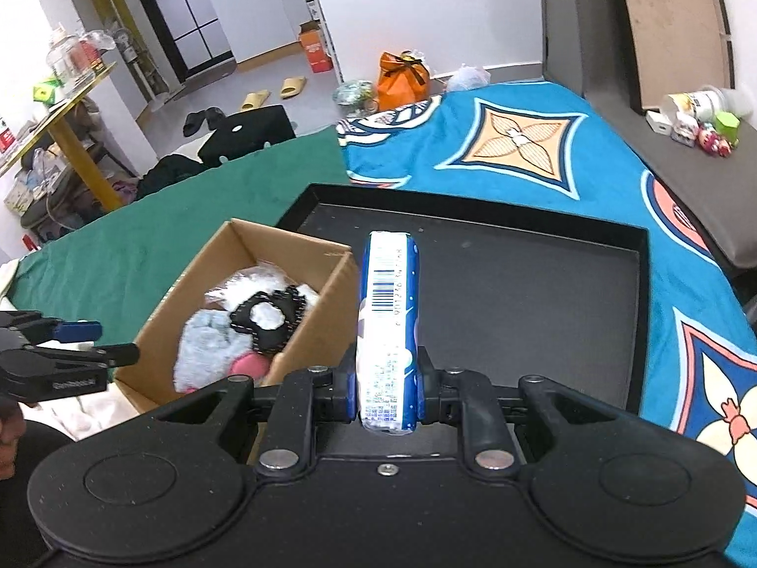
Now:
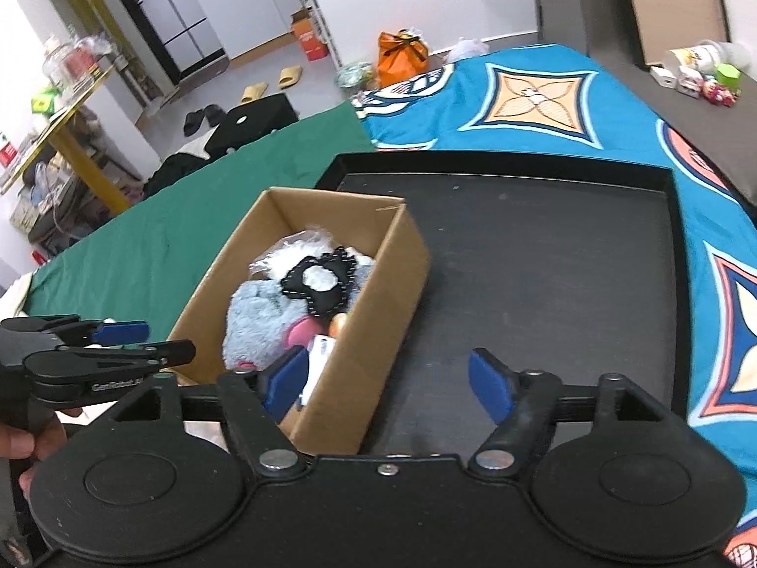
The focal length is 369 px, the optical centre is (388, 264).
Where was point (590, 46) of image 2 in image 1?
[586, 85]
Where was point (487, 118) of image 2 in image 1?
[466, 157]
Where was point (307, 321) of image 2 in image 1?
[252, 356]
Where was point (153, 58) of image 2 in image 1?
[162, 54]
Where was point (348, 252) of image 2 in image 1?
[300, 292]
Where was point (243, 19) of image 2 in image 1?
[254, 24]
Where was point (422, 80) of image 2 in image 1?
[408, 111]
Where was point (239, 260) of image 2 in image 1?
[197, 287]
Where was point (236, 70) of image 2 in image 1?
[242, 74]
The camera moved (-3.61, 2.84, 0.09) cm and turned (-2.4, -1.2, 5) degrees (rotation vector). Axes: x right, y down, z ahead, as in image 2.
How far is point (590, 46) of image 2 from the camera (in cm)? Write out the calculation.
In image 1: (586, 85)
Lens distortion: too large to triangulate
Estimated depth ≈ 53.2 cm
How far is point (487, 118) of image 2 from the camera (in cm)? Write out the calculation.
In image 1: (466, 157)
Lens distortion: too large to triangulate
Estimated depth ≈ 46.5 cm
